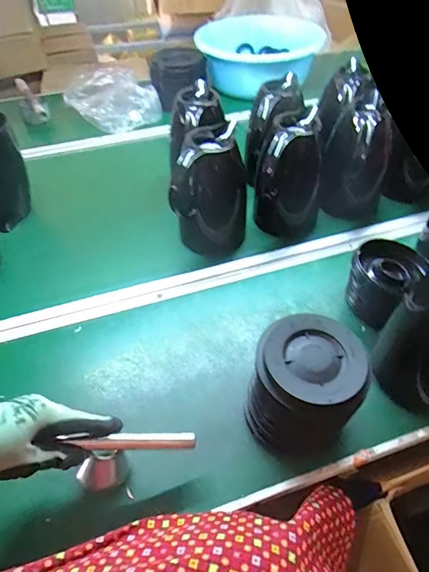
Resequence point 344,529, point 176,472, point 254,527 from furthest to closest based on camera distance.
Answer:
1. point 176,472
2. point 344,529
3. point 254,527

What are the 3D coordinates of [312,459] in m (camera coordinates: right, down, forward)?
(0.120, 0.213, 0.488)

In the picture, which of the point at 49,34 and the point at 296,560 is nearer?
the point at 296,560

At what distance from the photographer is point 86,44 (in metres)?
1.744

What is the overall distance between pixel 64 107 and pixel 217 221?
65.3 centimetres

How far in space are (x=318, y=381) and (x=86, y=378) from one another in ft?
1.107

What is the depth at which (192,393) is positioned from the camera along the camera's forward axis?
1.831 feet

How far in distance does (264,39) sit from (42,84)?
0.974 metres

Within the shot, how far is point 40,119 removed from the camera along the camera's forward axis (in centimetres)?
107.0

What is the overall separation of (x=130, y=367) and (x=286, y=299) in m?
0.273

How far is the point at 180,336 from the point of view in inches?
24.54

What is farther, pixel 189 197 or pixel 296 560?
pixel 189 197

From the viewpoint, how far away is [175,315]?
65.1 centimetres

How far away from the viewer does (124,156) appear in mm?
989

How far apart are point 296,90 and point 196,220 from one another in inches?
13.92

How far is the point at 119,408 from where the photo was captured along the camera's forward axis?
0.548 m

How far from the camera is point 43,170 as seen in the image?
36.42 inches

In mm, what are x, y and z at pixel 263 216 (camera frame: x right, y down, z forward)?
(92, -131, 752)

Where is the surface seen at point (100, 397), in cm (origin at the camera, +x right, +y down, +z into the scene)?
(-15.9, 15.6, 55.7)

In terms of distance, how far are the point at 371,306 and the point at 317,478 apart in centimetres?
28.2

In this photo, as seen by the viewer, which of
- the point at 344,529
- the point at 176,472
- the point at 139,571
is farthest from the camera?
the point at 176,472

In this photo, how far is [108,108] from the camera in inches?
43.21

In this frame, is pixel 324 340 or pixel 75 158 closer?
pixel 324 340
